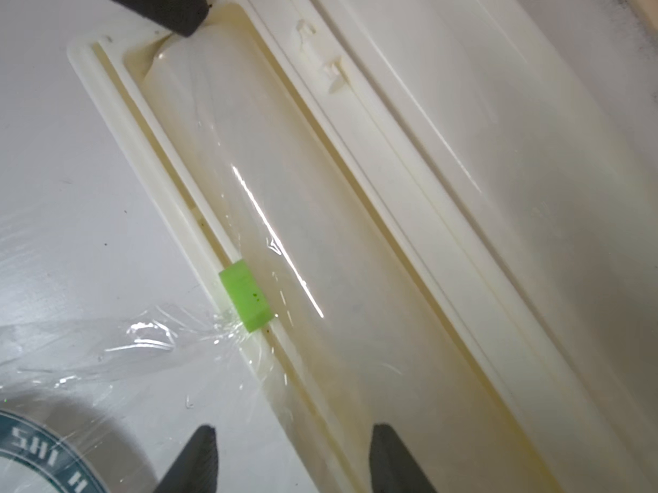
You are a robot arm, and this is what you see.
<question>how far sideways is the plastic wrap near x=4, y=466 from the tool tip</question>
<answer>13.9 cm to the left</answer>
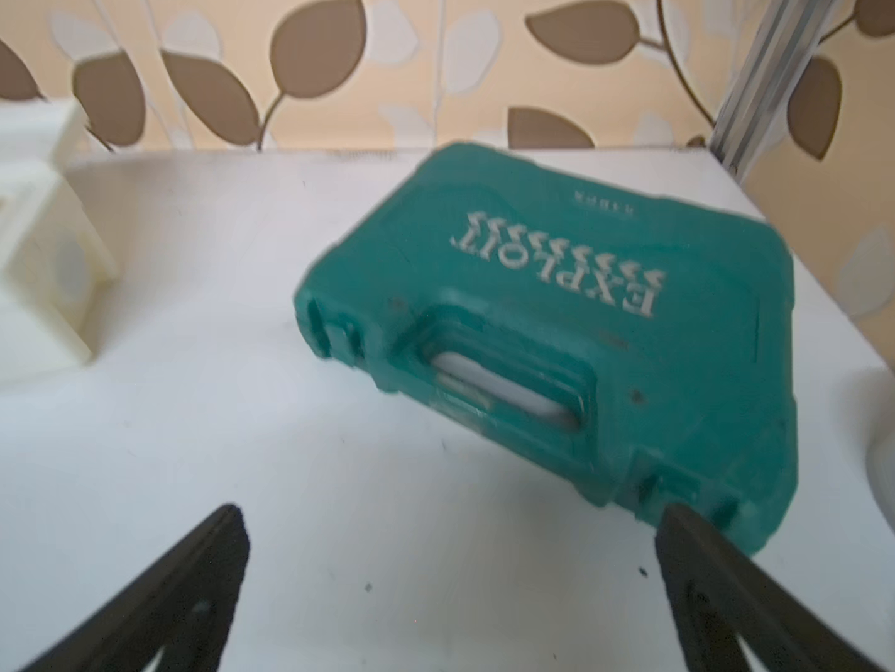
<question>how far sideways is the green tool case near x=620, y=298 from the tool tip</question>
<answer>9.0 cm to the right</answer>
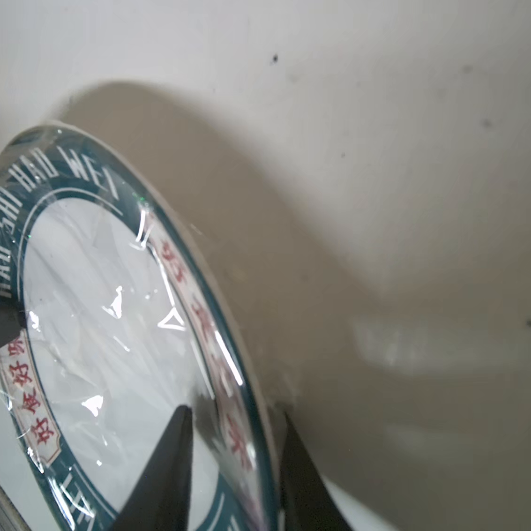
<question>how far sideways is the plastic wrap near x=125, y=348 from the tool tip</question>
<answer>3.5 cm to the left</answer>
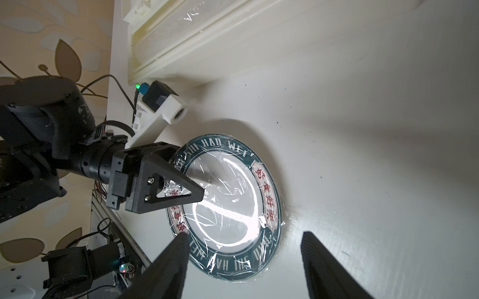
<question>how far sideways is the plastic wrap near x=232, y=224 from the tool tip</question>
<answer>1.4 cm to the left</answer>
